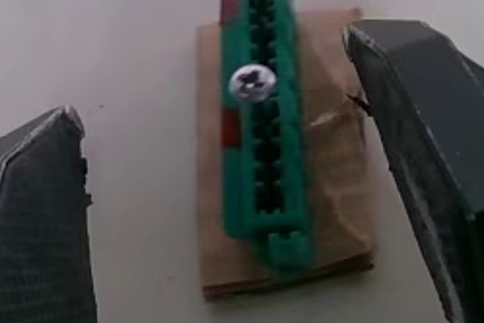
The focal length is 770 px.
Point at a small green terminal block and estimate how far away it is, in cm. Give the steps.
Position in the image: (261, 98)
Endpoints: (221, 119), (301, 112)
Apparent span = sqrt((301 - 221)**2 + (119 - 112)**2) = 80 px
Actual span ~ 1.1 cm
Depth = focal length * actual span / apparent span = 770 * 1.1 / 80 = 10.6 cm
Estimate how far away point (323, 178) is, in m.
0.108
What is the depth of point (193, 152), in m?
0.119
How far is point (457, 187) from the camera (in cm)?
6.6
